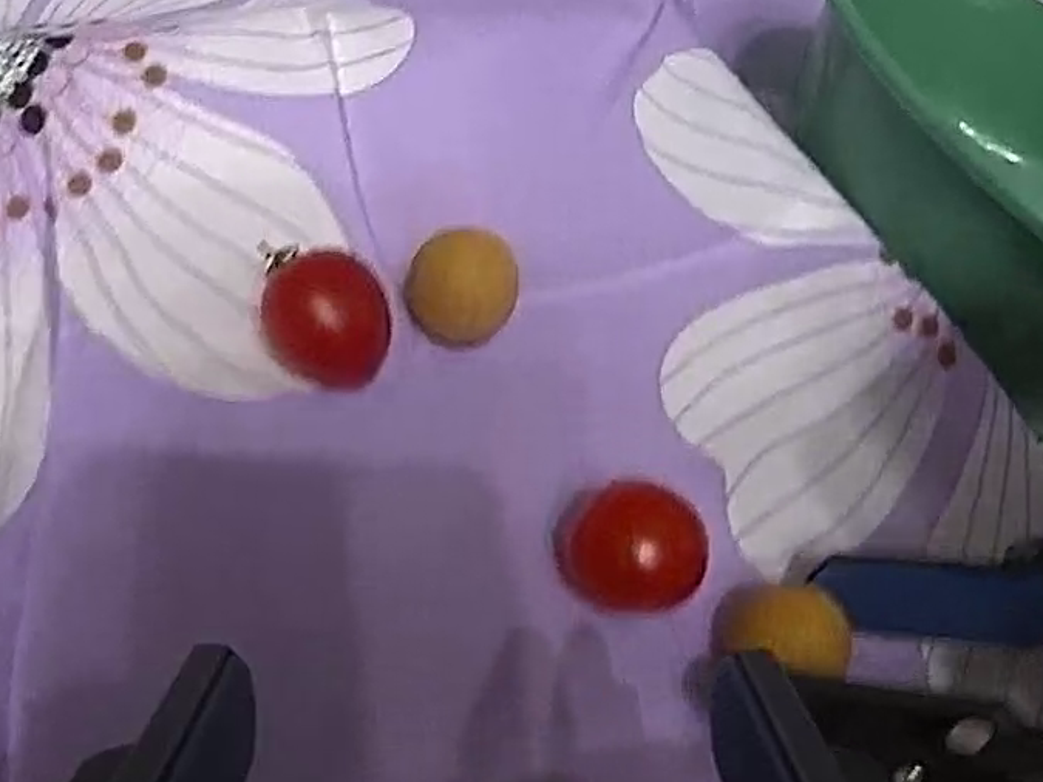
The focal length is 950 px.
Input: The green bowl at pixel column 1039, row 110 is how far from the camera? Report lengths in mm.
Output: 348 millimeters.
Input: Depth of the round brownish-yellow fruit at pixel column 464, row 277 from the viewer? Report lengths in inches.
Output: 8.5 inches.
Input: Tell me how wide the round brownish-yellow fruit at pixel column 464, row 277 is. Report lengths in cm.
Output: 2.7 centimeters.
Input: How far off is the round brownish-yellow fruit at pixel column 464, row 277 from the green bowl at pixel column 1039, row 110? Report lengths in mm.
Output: 294 millimeters.
